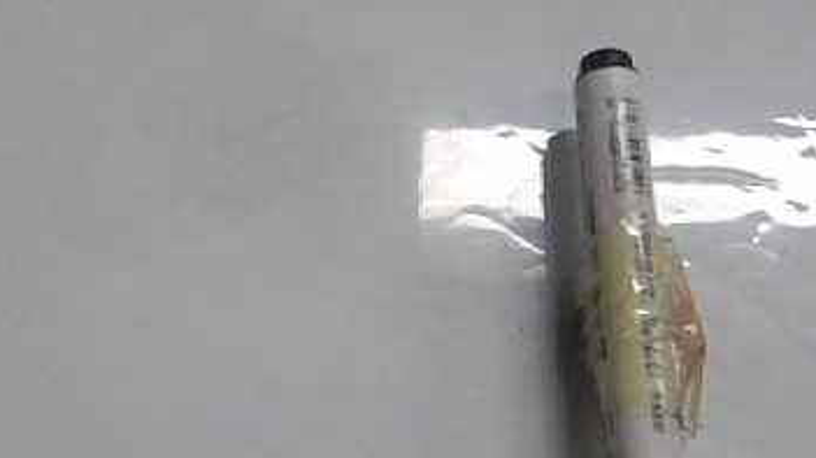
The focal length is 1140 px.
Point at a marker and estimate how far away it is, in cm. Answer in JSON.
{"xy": [635, 303], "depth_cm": 25.3}
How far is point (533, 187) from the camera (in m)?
0.29
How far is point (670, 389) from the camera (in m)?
0.25
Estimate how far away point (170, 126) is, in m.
0.29
